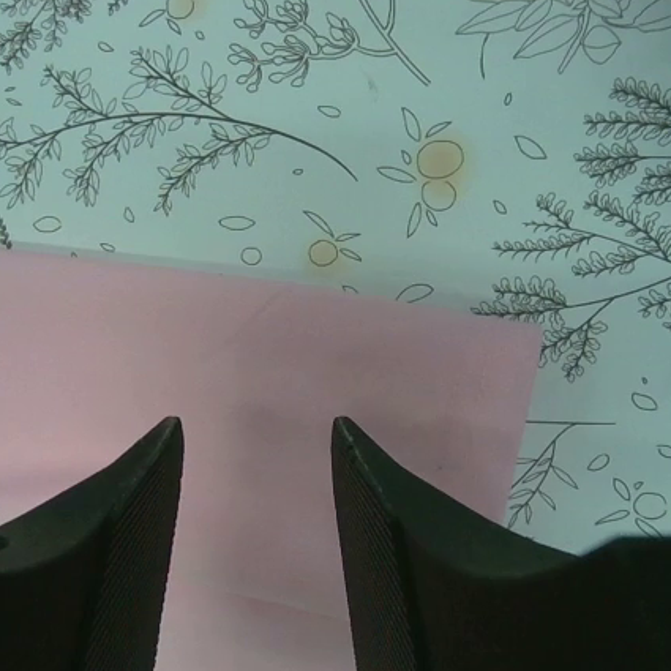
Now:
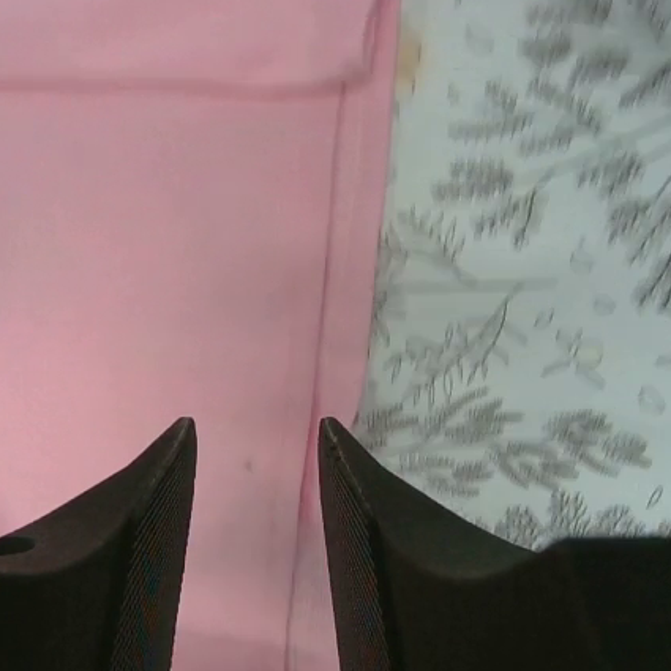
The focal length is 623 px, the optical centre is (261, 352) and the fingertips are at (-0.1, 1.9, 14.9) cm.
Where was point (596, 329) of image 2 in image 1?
[660, 480]
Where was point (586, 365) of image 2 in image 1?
[648, 518]
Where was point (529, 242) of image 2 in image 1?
[581, 373]
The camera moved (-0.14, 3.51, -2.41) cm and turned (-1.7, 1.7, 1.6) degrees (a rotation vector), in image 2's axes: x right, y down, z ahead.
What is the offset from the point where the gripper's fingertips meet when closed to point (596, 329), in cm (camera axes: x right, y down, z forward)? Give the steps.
Match in image 1: (660, 480)
Lens distortion: small
Without the rotation = (660, 480) rotated by (1.7, -1.7, -1.6) degrees = (635, 448)
Parallax in y = 448 - 329 = 119 px
Pixels from centre = 448 - 352 = 96 px
Depth = (focal length * move down - pixels from centre * move ahead) / parallax = (623 * 3.51 - 96 * (-2.41)) / 119 = (2186.73 - (-231.36)) / 119 = 2418.09 / 119 = 20.3 cm
Right of the camera = (x - centre x) * depth / focal length = (596 - 261) * 20.3 / 623 = 10.9 cm
Down from the camera = (y - centre y) * depth / focal length = (329 - 352) * 20.3 / 623 = -0.7 cm
From the fingertips = (right, down, depth) - fingertips = (10.9, -0.7, 20.3) - (-0.1, 1.9, 14.9) = (11.0, -2.6, 5.4) cm
Is that point where the fingertips would close? no
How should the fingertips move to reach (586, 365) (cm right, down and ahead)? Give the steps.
Match in image 1: (648, 518)
Lens distortion: small
Without the rotation = (648, 518) rotated by (1.7, -1.7, -1.6) degrees = (624, 485)
Parallax in y = 485 - 365 = 120 px
Pixels from centre = 485 - 352 = 133 px
Depth = (focal length * move down - pixels from centre * move ahead) / parallax = (623 * 3.51 - 133 * (-2.41)) / 120 = (2186.73 - (-320.53)) / 120 = 2507.26 / 120 = 20.9 cm
Right of the camera = (x - centre x) * depth / focal length = (586 - 261) * 20.9 / 623 = 10.9 cm
Down from the camera = (y - centre y) * depth / focal length = (365 - 352) * 20.9 / 623 = 0.4 cm
From the fingertips = (right, down, depth) - fingertips = (10.9, 0.4, 20.9) - (-0.1, 1.9, 14.9) = (11.0, -1.5, 6.0) cm
Is that point where the fingertips would close? no
